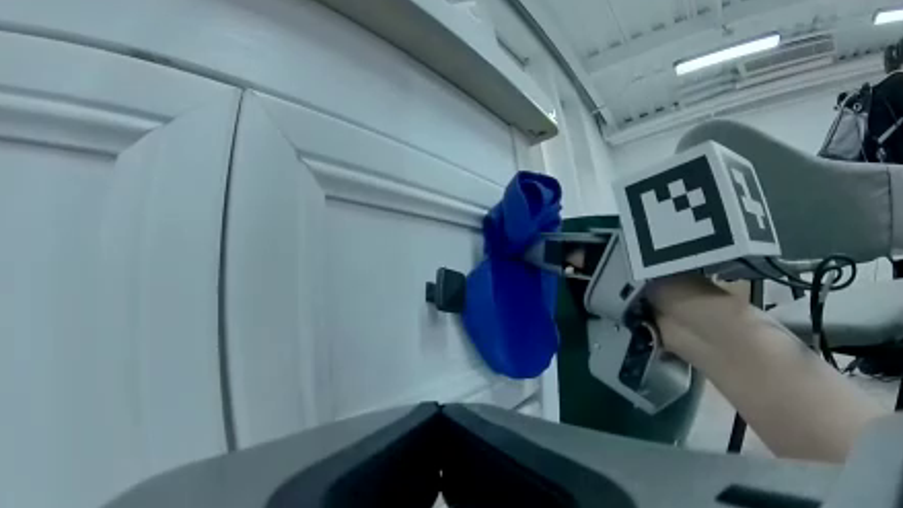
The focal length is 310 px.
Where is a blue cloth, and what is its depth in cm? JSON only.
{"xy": [509, 313], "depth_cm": 25.1}
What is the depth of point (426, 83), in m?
0.257
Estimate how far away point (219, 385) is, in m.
0.111
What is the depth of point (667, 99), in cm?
329.3
